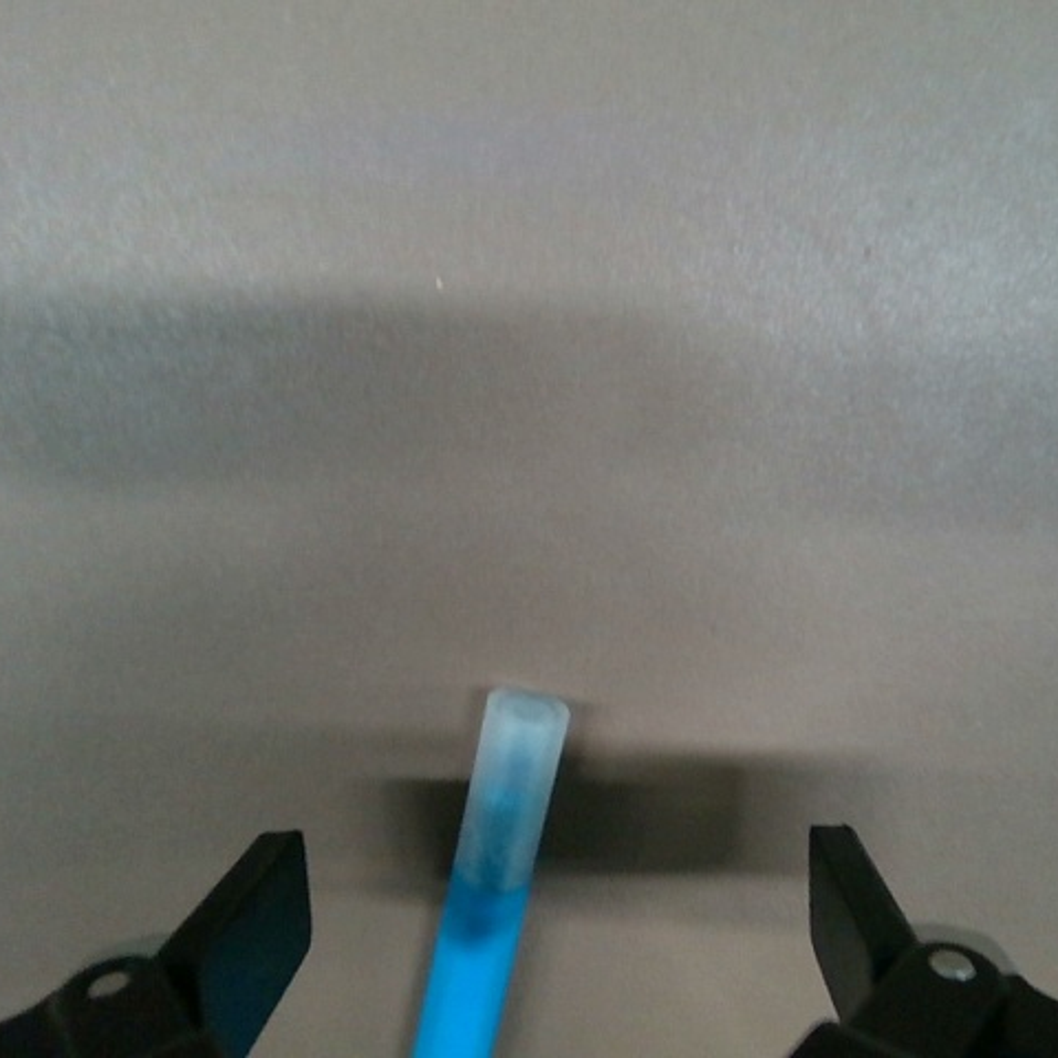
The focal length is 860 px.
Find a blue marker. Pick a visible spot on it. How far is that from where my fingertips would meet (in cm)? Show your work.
Where the fingertips would meet: at (559, 843), depth ≈ 16.4 cm
Blue marker: at (525, 726), depth ≈ 15.7 cm
Forward = object depth − fingertip depth = 15.7 − 16.4 = -0.7 cm
Right of the fingertips ≈ -0.6 cm
Down from the fingertips ≈ -2.4 cm
Distance = √(forward² + right² + down²) = √((-0.7)² + (-0.6)² + (-2.4)²) = 2.6 cm
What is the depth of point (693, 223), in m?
0.141
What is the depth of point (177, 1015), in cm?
9.7
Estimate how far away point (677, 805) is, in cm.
16.5
